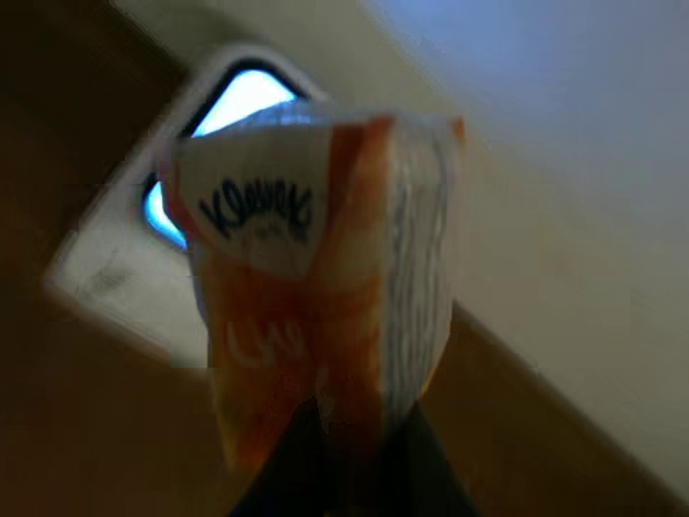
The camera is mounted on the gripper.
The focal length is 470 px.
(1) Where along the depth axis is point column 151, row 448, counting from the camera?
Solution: roughly 22.0 cm
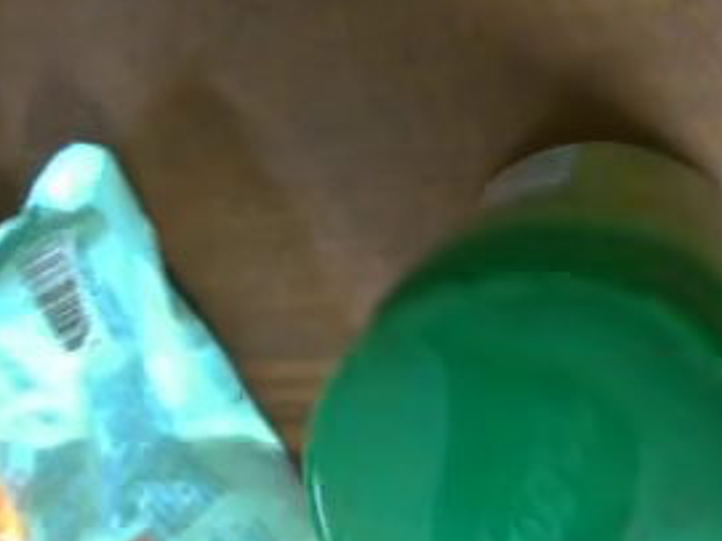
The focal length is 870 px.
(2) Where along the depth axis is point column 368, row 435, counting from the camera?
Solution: roughly 11.1 cm
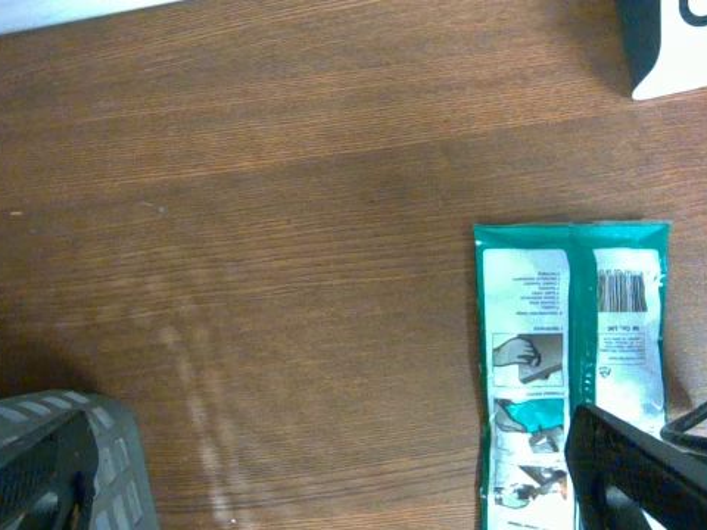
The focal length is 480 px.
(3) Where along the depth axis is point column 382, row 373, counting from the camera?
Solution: roughly 37.3 cm
